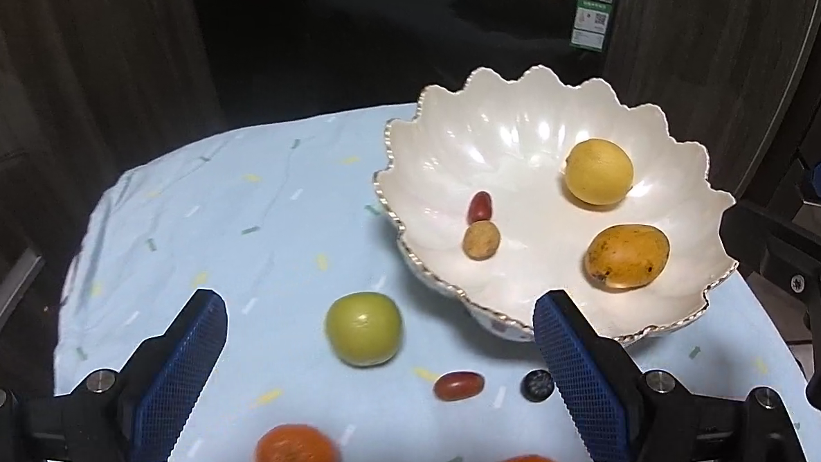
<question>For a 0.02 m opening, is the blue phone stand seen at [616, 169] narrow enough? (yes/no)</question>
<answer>I don't see the blue phone stand anywhere in the frame.</answer>
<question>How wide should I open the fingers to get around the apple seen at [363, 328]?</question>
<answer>Just about 0.047 m.</answer>
